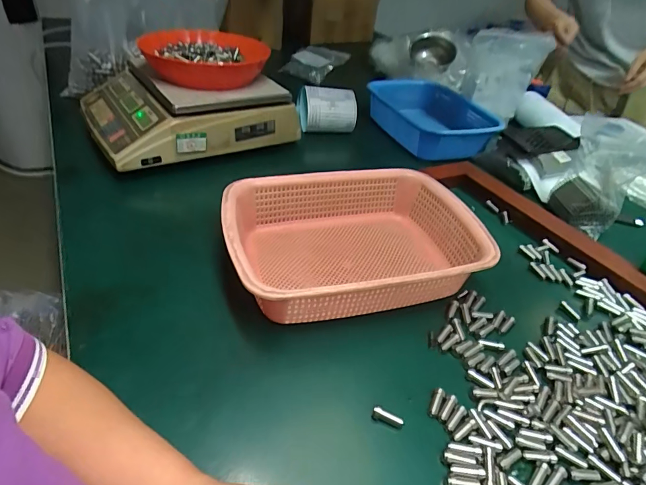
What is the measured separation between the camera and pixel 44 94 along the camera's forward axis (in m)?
1.441

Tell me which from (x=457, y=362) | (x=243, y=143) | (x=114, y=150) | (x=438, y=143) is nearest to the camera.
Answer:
(x=457, y=362)

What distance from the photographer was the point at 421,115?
1060 mm

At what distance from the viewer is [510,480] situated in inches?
12.67

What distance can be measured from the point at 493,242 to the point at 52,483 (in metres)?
0.437

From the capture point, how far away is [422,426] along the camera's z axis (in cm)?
35.6

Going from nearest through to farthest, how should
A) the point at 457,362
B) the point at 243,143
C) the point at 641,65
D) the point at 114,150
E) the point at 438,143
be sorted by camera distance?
the point at 457,362
the point at 114,150
the point at 243,143
the point at 438,143
the point at 641,65

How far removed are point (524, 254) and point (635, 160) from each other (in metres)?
0.491

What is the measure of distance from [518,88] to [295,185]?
0.699 meters

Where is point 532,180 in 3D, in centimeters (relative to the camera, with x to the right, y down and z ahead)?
(39.0, -11.5, 74.5)

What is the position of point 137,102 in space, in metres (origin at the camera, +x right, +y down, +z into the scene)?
(-0.309, -0.233, 0.663)

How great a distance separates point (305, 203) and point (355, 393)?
0.274m

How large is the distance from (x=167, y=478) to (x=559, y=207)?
69.0cm

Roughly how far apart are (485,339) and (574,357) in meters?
0.097

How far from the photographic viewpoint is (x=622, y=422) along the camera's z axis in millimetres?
371

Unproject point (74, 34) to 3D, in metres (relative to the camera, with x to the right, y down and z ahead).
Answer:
(-0.493, -0.414, 0.793)

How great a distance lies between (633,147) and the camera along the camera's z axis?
2.796ft

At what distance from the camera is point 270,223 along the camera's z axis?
0.546 m

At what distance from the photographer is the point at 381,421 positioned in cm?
35.5

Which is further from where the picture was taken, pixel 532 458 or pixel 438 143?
pixel 438 143

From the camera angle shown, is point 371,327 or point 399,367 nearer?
point 399,367

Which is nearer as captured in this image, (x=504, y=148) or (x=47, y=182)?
(x=504, y=148)

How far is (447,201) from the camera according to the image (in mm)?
549
